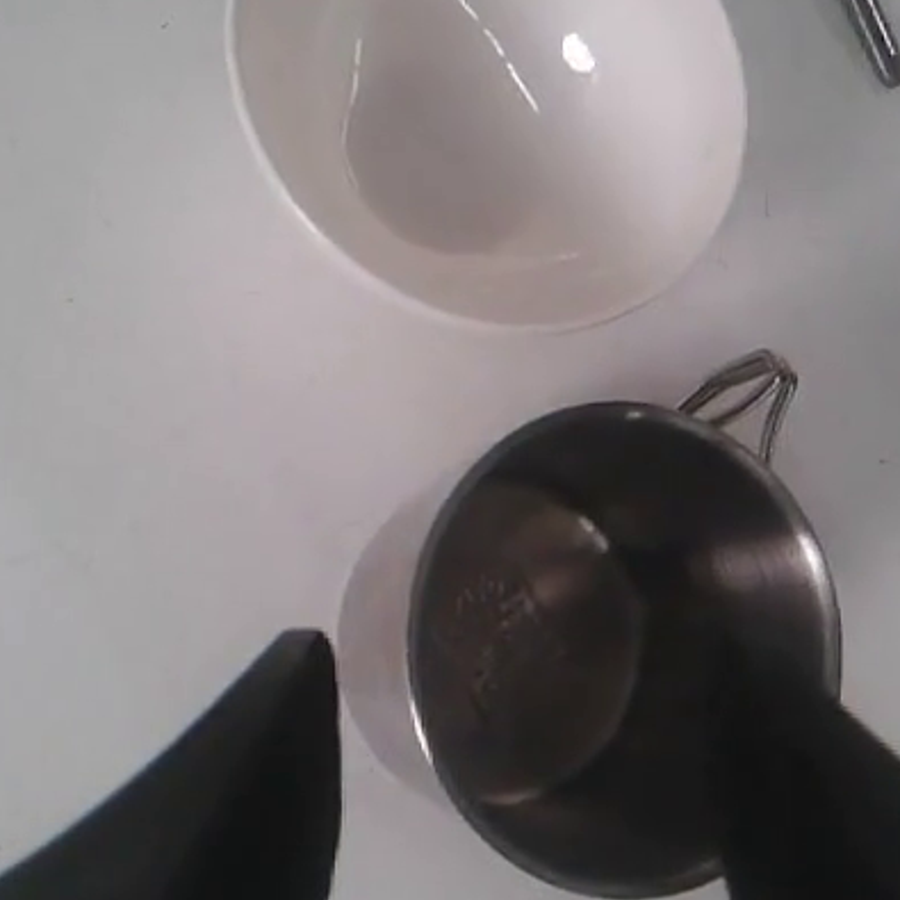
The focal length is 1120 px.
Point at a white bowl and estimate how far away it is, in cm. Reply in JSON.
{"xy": [497, 108], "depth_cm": 28.0}
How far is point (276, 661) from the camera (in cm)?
11.0
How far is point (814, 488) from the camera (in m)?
0.294
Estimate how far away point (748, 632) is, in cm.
22.2
